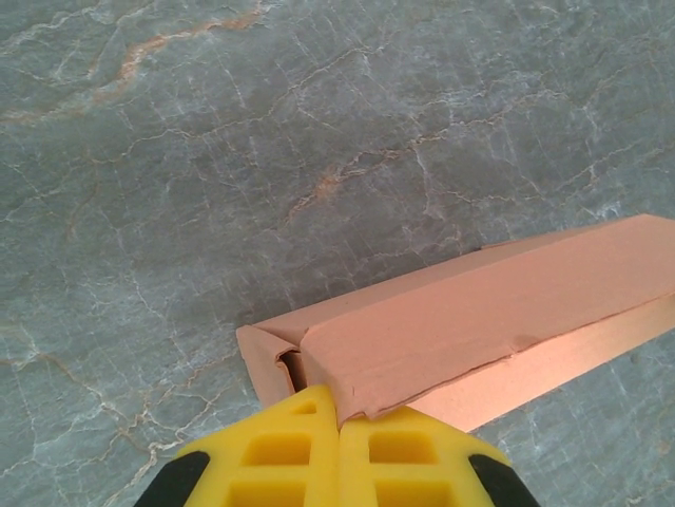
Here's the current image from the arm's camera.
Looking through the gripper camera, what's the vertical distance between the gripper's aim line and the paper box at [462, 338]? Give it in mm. From the hand camera's perspective, the paper box is offset from the gripper centerline by 11 mm up.
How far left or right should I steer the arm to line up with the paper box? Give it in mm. The side-to-side move that centers the gripper on the paper box is 30 mm to the right.
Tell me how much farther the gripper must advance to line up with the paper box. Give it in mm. To be level with the paper box, the gripper must still advance 11 mm.
